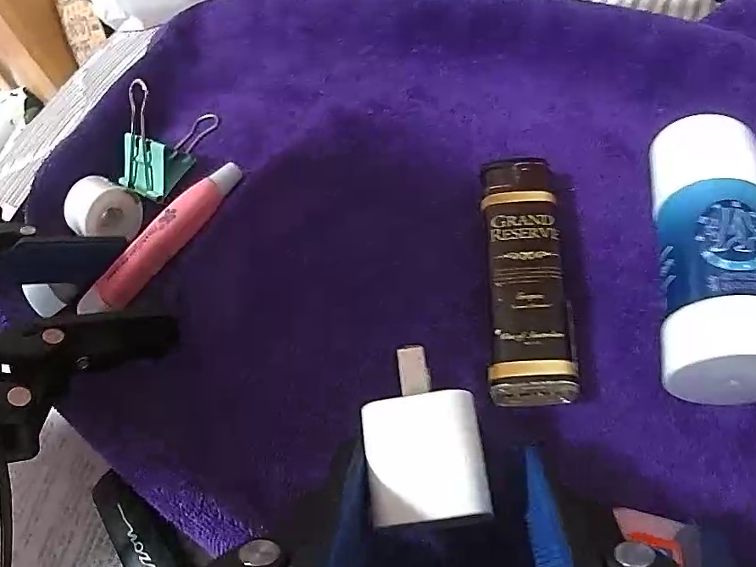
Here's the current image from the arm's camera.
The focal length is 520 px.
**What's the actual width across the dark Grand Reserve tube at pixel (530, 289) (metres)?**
approximately 0.021 metres

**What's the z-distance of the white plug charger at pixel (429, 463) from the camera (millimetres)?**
approximately 108 millimetres

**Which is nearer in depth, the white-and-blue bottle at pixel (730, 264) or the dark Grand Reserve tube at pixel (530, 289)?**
the white-and-blue bottle

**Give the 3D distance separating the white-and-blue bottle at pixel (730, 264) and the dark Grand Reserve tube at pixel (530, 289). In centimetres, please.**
approximately 5.4 centimetres

